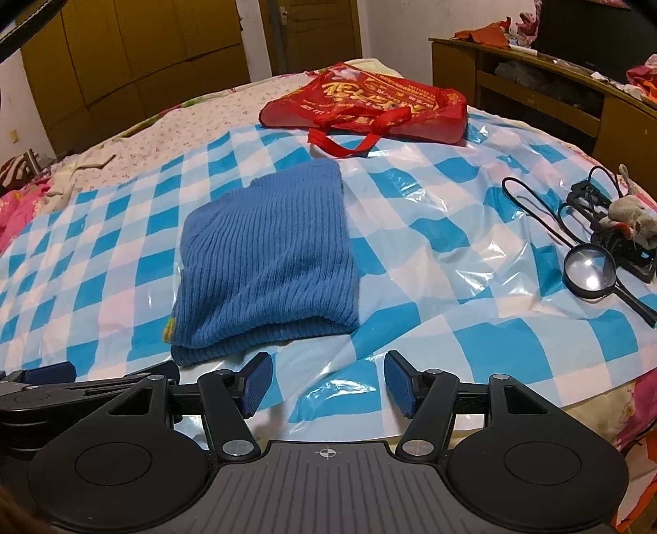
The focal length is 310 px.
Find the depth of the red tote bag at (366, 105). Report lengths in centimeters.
About 53.7 cm.

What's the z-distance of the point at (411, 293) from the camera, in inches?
About 9.2 in.

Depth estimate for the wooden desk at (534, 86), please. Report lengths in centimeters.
About 77.0 cm.

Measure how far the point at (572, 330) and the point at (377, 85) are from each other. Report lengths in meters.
About 0.700 m.

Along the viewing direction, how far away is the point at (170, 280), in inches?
About 12.7 in.

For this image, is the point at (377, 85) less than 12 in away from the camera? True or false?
False.

